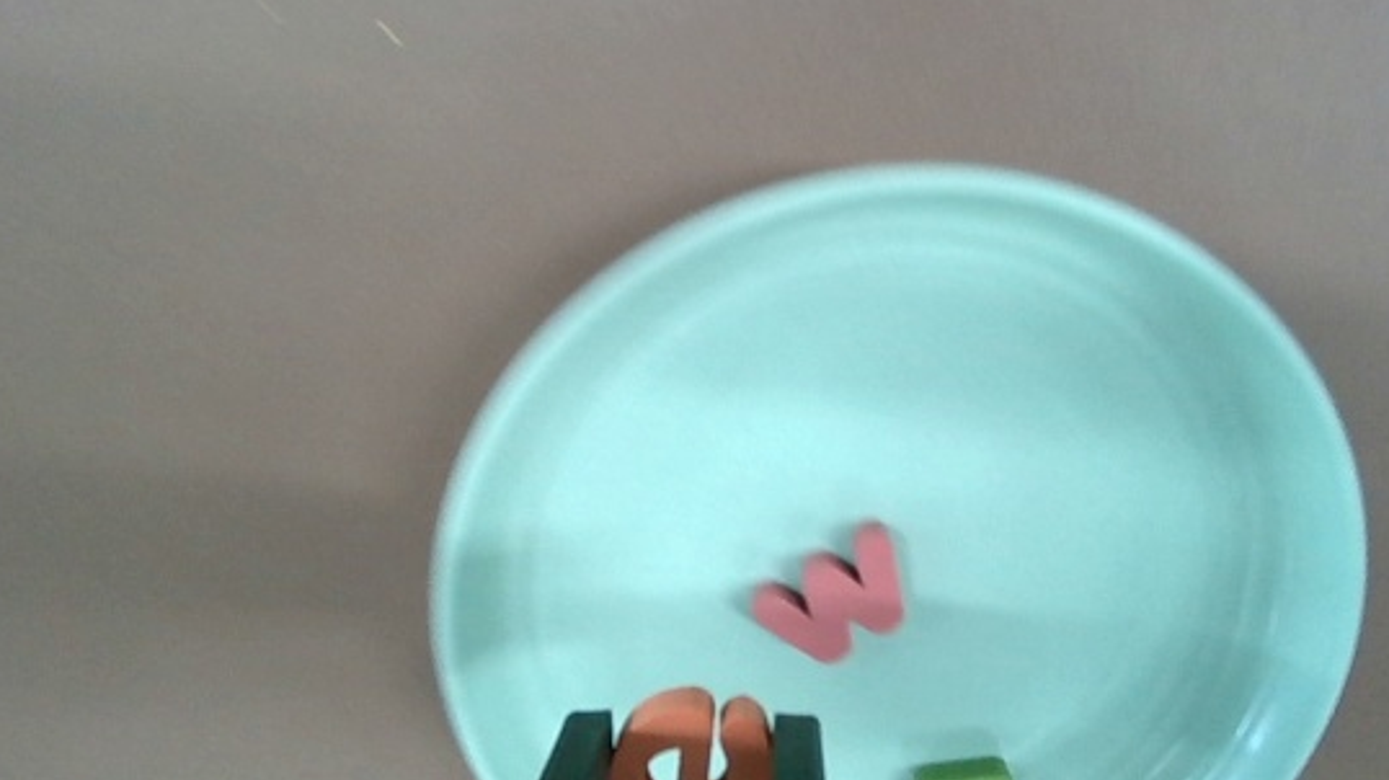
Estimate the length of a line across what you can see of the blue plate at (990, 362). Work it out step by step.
Actual size ~ 19.0 cm
Opposite edges: (471, 435), (1362, 598)
Size in the image = sqrt((1362 - 471)**2 + (598 - 435)**2) = 906 px
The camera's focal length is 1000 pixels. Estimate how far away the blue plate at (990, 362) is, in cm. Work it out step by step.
Distance from the camera = focal length * actual size / size in the image = 1000 * 19.0 / 906 = 21.0 cm
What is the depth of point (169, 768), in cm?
25.3
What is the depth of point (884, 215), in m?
0.198
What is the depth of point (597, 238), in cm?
21.3
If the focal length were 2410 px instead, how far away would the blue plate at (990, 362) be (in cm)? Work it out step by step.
Distance from the camera = focal length * actual size / size in the image = 2410 * 19.0 / 906 = 50.5 cm
